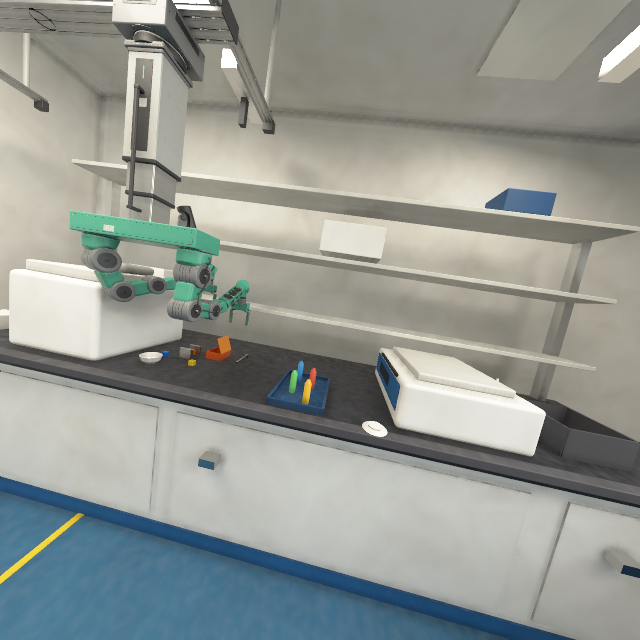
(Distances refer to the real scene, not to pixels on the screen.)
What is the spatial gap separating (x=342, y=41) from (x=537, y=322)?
2.76 meters

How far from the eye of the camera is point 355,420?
1.05 meters

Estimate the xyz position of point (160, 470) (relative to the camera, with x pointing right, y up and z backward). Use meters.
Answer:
(-0.830, -0.783, -1.174)

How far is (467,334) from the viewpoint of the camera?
2215 millimetres

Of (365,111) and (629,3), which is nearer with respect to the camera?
(629,3)

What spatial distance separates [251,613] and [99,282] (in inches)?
68.00

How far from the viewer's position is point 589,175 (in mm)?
1973

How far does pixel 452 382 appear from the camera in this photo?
1.06 m

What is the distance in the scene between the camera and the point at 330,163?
2.21 metres

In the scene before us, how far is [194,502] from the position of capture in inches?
45.58

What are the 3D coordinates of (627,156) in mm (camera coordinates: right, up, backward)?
(2627, 1397, -1929)

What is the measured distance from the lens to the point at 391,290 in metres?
2.26

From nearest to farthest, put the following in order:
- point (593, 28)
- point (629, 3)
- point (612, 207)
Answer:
1. point (629, 3)
2. point (593, 28)
3. point (612, 207)

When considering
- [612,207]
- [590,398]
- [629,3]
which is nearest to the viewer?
[629,3]

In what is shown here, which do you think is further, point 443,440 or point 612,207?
point 612,207

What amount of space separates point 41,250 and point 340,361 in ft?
9.92

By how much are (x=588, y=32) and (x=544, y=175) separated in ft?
3.16

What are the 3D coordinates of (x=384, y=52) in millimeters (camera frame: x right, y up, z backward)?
(441, 1830, -1544)

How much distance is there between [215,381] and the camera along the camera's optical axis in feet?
3.96

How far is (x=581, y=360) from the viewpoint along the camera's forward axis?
2122 mm

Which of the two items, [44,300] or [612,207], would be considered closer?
[44,300]

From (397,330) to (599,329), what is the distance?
2.01 metres

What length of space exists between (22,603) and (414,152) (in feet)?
11.87
